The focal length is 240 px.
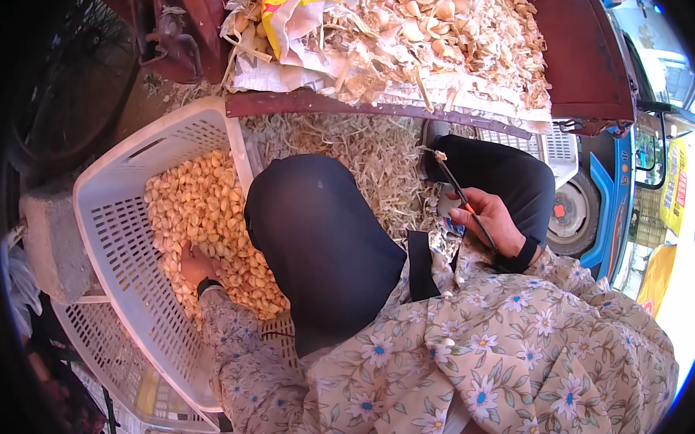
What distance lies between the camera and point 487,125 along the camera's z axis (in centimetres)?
30.5

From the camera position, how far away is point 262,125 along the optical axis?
0.511m

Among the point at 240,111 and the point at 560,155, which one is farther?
the point at 560,155

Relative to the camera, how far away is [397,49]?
0.194m

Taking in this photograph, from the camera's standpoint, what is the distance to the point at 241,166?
10.55 inches

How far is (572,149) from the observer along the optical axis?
2.182 ft

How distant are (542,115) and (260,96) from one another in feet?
1.446

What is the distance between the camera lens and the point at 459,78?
8.81 inches

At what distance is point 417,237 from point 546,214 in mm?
263

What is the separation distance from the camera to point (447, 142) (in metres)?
0.610

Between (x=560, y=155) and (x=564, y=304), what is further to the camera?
(x=560, y=155)

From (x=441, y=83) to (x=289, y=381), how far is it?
389 mm

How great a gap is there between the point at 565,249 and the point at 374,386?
4.207ft

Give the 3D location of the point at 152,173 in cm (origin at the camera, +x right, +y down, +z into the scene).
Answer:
(-49.7, -10.8, 44.2)

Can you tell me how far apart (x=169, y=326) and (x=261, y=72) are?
541 mm

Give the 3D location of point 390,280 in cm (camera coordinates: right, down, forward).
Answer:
(4.9, 7.3, 26.3)

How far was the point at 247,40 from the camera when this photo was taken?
0.155 m

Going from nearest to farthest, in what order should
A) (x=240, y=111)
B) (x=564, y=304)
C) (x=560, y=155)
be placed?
(x=564, y=304) → (x=240, y=111) → (x=560, y=155)

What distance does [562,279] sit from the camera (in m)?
0.209

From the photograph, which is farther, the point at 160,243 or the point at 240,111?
the point at 160,243

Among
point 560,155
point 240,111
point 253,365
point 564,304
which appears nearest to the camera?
point 564,304

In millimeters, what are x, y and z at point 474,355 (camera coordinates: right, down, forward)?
(78, 87, 114)

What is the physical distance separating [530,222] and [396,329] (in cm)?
32.7
